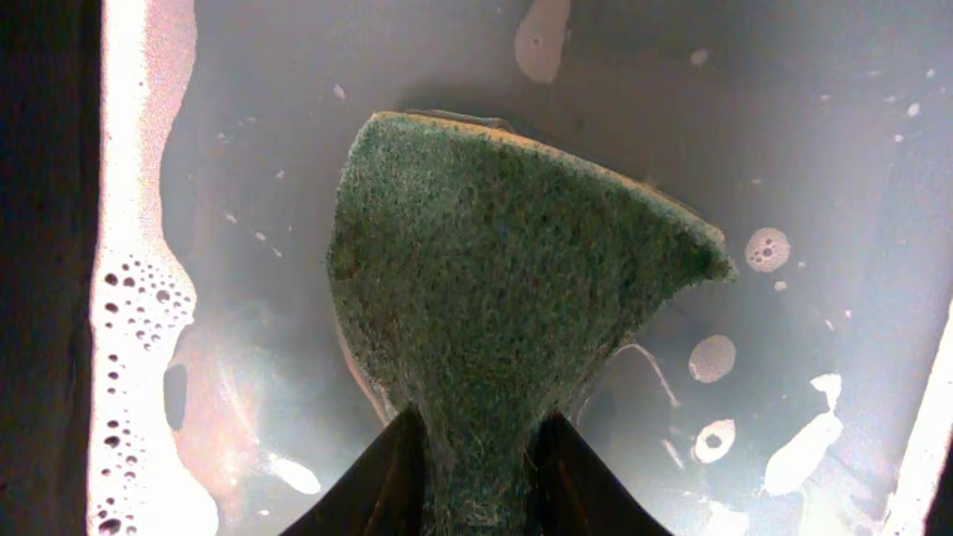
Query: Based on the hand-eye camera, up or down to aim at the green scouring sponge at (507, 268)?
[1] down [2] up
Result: 2
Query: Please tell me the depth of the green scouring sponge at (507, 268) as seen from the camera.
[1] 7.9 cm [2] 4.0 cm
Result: 1
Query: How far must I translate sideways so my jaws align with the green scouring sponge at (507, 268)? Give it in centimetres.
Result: right: 0.5 cm
